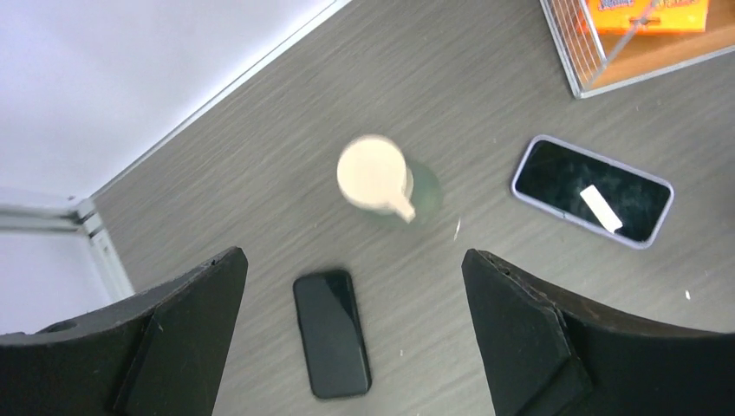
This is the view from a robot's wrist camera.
[request] Depth check: which is nearer the camera, the point at (222,277) or the point at (213,240)?
[reply] The point at (222,277).
[request] I'm trying to tell which is farther from the camera, the point at (416,198) or the point at (529,333).
[reply] The point at (416,198).
[request] Could you tell me how far apart the point at (222,277) and the point at (529,333) really are in millimetres?
[reply] 93 millimeters.
[request] camera distance: the point at (702,118) less than the point at (313,55)?
[reply] Yes.
[request] How far does the camera sit from the point at (592,35) in millimetres?
[reply] 346 millimeters.
[request] Q: distance between the point at (592,35) and the point at (416,198) in millimetres?
[reply] 229 millimeters.
